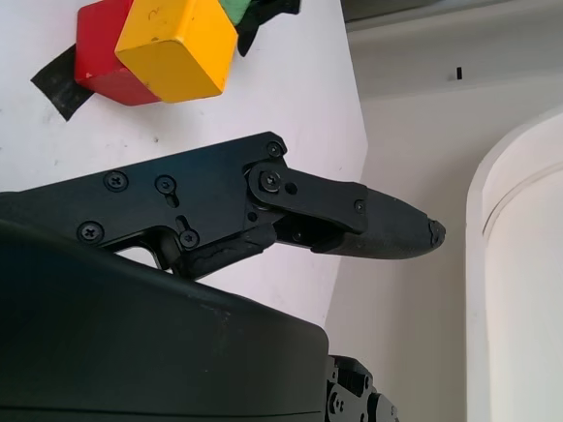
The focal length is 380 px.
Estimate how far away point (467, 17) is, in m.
1.636
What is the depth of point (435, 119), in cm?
128.7
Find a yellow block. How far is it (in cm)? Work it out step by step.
Location: (177, 44)
Endpoints: (115, 51), (233, 51)
Size in the image = 233 - 115 = 118 px
True size ~ 6.6 cm
Distance from the camera = focal length * true size / size in the image = 380 * 6.6 / 118 = 21.3 cm
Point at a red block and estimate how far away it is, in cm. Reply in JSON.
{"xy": [100, 72], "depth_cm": 23.1}
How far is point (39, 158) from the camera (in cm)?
22.7
